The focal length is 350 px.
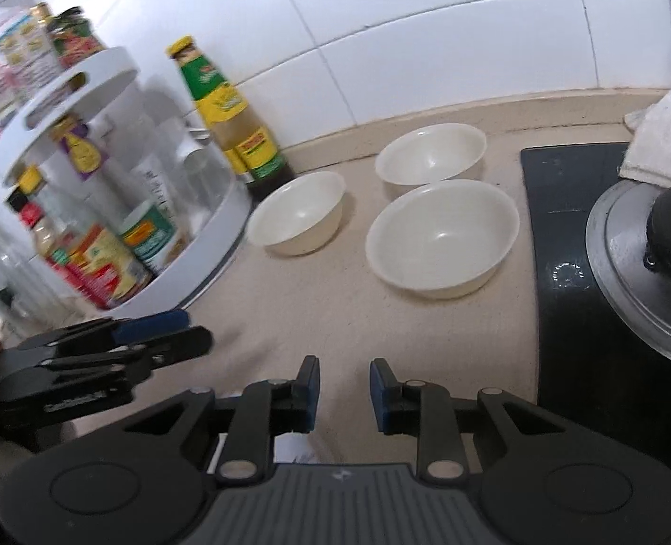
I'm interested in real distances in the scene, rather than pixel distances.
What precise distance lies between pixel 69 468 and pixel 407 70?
0.453 meters

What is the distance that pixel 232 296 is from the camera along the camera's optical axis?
385 millimetres

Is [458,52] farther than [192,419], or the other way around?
[458,52]

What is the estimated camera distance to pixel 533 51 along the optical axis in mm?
294

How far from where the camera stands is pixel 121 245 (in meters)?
0.368

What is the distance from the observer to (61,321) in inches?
21.50

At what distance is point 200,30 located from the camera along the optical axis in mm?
384

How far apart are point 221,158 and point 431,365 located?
43.9cm

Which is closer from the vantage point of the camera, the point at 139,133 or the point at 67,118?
the point at 67,118

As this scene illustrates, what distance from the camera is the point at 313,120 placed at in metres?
0.467

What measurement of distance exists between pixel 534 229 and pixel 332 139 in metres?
0.306

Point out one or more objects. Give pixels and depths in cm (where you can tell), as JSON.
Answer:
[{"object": "black cooktop", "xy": [560, 220], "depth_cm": 24.4}, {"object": "white two-tier turntable rack", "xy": [224, 211], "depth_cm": 42.1}, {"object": "floral plate", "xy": [293, 450]}, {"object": "back bowl", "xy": [432, 156], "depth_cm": 36.4}]

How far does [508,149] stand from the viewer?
0.346 meters

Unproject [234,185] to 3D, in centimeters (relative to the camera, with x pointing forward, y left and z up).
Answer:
(45.6, 13.6, 11.8)

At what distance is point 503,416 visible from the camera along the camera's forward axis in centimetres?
7.1

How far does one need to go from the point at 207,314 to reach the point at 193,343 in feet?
0.638

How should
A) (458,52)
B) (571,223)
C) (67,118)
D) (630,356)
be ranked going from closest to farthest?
(630,356), (571,223), (67,118), (458,52)

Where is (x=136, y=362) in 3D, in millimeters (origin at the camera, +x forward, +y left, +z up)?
(163, 107, -48)
